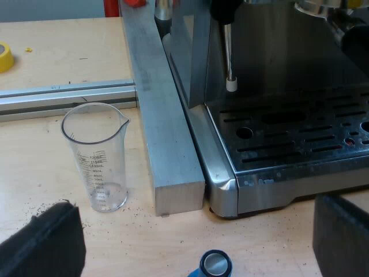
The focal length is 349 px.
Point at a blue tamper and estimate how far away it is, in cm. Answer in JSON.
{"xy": [213, 265], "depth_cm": 26.6}
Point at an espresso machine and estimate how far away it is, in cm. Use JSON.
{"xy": [277, 115], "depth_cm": 41.4}
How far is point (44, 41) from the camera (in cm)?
58.9
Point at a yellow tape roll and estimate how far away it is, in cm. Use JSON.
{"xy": [4, 56], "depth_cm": 52.0}
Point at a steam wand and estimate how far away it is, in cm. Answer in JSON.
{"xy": [230, 58], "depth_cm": 37.7}
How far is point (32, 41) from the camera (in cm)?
58.7
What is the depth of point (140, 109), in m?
0.421
